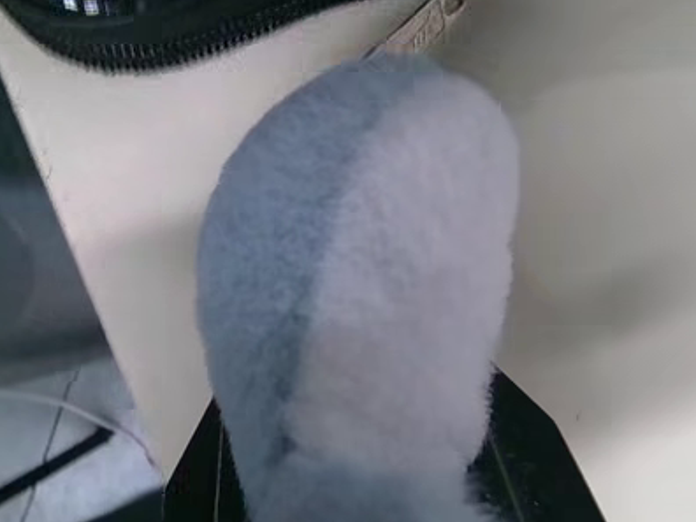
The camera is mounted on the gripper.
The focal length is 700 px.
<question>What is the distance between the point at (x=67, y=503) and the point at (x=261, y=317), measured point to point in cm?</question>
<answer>84.0</answer>
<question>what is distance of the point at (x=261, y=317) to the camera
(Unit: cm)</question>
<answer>6.0</answer>
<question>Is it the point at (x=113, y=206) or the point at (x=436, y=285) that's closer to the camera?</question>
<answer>point at (x=436, y=285)</answer>
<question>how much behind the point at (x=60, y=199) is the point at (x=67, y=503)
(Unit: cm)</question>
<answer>64.4</answer>
